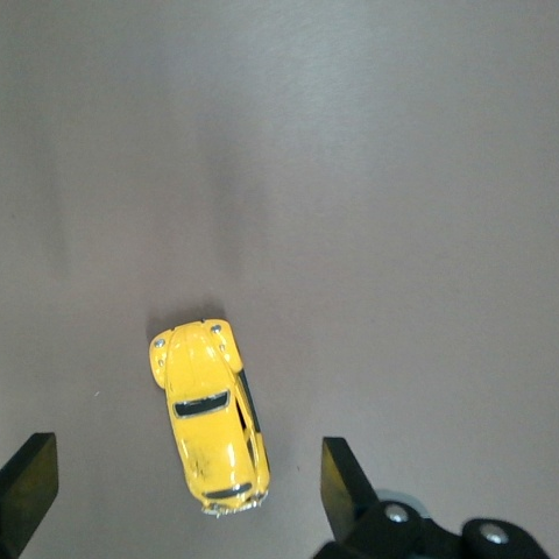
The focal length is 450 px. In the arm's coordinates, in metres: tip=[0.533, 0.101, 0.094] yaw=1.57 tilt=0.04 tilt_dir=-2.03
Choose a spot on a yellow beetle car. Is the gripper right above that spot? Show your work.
Yellow beetle car: pixel (195, 358)
Where the gripper would land: (205, 388)
Error right in the picture: about -0.005 m
Error up in the picture: about 0.014 m
Picture right, in the arm's axes = (cos(yaw), sin(yaw)) = (cos(1.57), sin(1.57)) = (0.001, 1.000)
Picture up, in the arm's axes = (-sin(yaw), cos(yaw)) = (-1.000, 0.001)
Move = error right * picture right + error up * picture up = -0.005 * (0.001, 1.000) + 0.014 * (-1.000, 0.001) = (-0.014, -0.005) m
Goal = tip + move = (0.533, 0.101) + (-0.014, -0.005) = (0.519, 0.096) m
Distance to move = sqrt((-0.014)^2 + (-0.005)^2) = 0.015 m
Lined up (within 0.02 m)? 0.015 < 0.02, so yes
